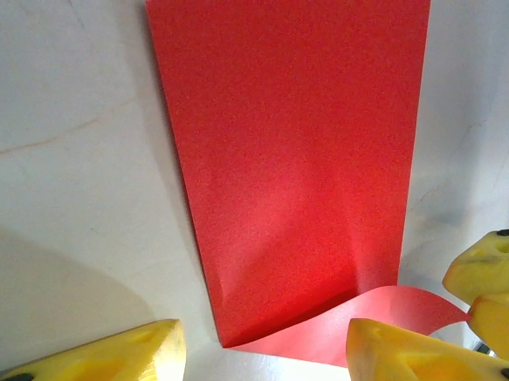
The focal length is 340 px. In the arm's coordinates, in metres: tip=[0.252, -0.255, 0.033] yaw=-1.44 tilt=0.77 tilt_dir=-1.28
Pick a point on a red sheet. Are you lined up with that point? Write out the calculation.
Red sheet: at (292, 95)
Going straight down, the gripper lands at: (227, 310)
Gap right in the picture ≈ 0.025 m
Gap up in the picture ≈ 0.062 m
Picture right, in the arm's axes = (cos(yaw), sin(yaw)) = (cos(-1.44), sin(-1.44)) = (0.130, -0.991)
Picture up, in the arm's axes = (-sin(yaw), cos(yaw)) = (0.991, 0.130)
Move = gap right · picture right + gap up · picture up = 0.025 · (0.130, -0.991) + 0.062 · (0.991, 0.130) = (0.065, -0.017) m
New position = tip + move = (0.252, -0.255) + (0.065, -0.017) = (0.317, -0.272) m
Length of the move = √(0.065² + (-0.017)²) = 0.067 m
Lined up (within 0.02 m)? 0.067 ≥ 0.02, so no
